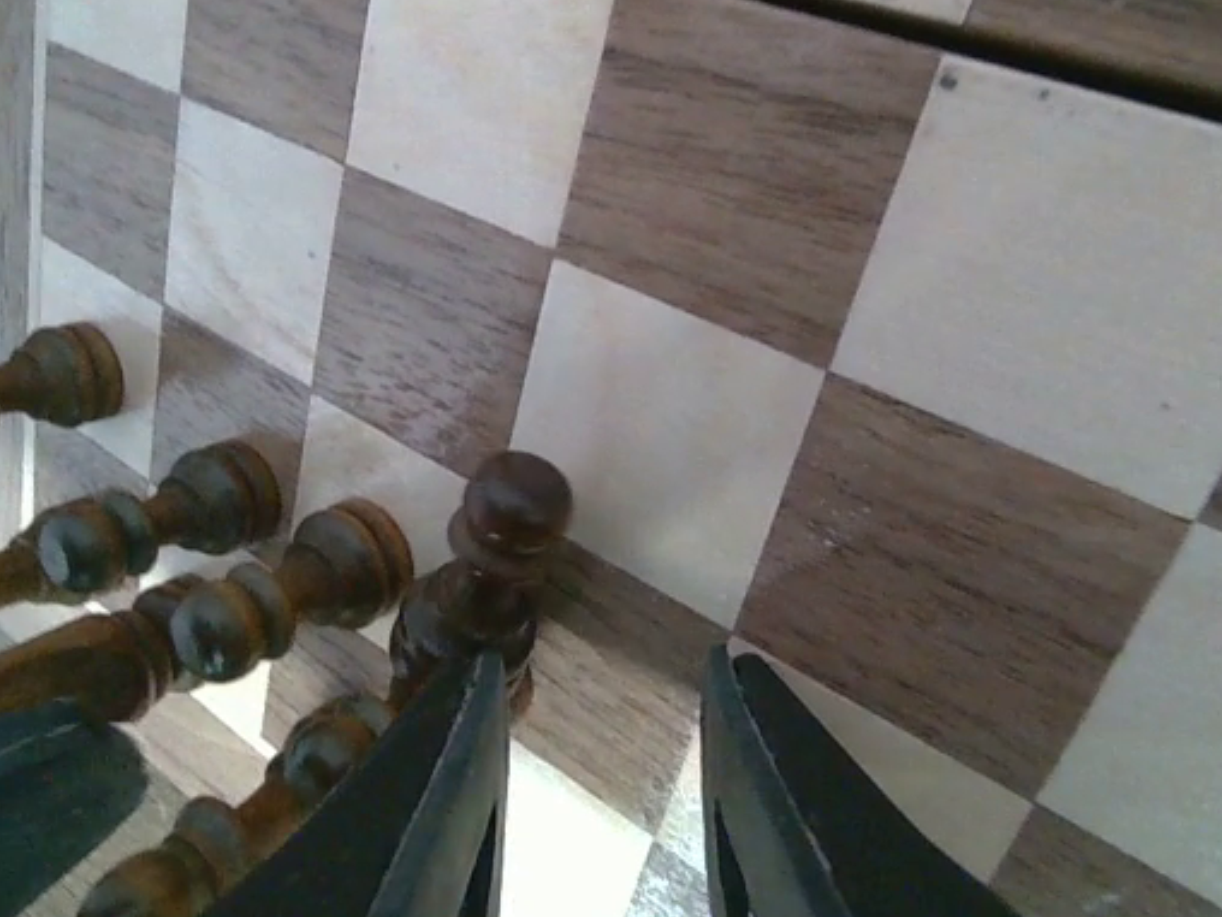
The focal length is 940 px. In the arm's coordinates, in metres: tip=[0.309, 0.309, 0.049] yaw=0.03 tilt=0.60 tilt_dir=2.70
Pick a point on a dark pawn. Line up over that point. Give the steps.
Dark pawn: pixel (58, 376)
Where the gripper would land: (644, 672)
Offset right in the image ≈ -0.090 m
Offset up in the image ≈ 0.026 m
Image right, in the arm's axes = (cos(yaw), sin(yaw)) = (cos(0.03), sin(0.03)) = (1.000, 0.030)
Image up, in the arm's axes = (-sin(yaw), cos(yaw)) = (-0.030, 1.000)
Move = offset right · image right + offset up · image up = -0.090 · (1.000, 0.030) + 0.026 · (-0.030, 1.000) = (-0.091, 0.023) m
Goal = tip + move = (0.309, 0.309) + (-0.091, 0.023) = (0.218, 0.332) m
Length of the move = √((-0.091)² + 0.023²) = 0.094 m
Lined up before moving (within 0.02 m)? 0.094 ≥ 0.02, so no
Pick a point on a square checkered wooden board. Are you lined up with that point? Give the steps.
Square checkered wooden board: pixel (936, 381)
Where the gripper would land: (644, 672)
Offset right in the image ≈ 0.029 m
Offset up in the image ≈ 0.036 m
Image right, in the arm's axes = (cos(yaw), sin(yaw)) = (cos(0.03), sin(0.03)) = (1.000, 0.030)
Image up, in the arm's axes = (-sin(yaw), cos(yaw)) = (-0.030, 1.000)
Move = offset right · image right + offset up · image up = 0.029 · (1.000, 0.030) + 0.036 · (-0.030, 1.000) = (0.028, 0.037) m
Goal = tip + move = (0.309, 0.309) + (0.028, 0.037) = (0.337, 0.346) m
Length of the move = √(0.028² + 0.037²) = 0.046 m
Lined up (within 0.02 m)? 0.046 ≥ 0.02, so no
